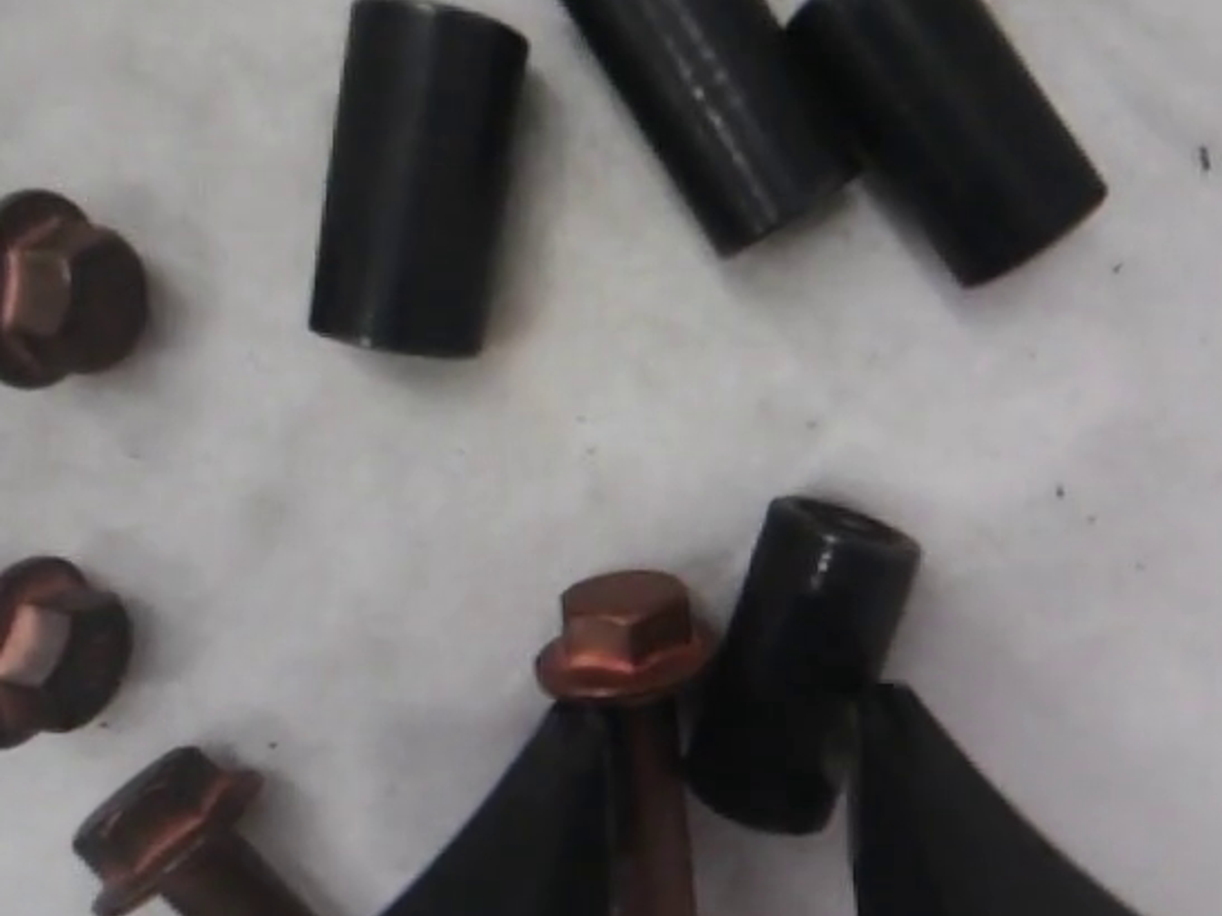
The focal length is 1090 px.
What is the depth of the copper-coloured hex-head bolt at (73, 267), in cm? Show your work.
Physical size ≈ 1.7 cm
Opposite edges: (73, 204), (73, 371)
Size in the image = 371 - 204 = 167 px
Distance from the camera = focal length * physical size / size in the image = 1090 * 1.7 / 167 = 11.1 cm
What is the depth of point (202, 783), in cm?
12.3
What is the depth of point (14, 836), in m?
0.130
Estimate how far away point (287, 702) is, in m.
0.127
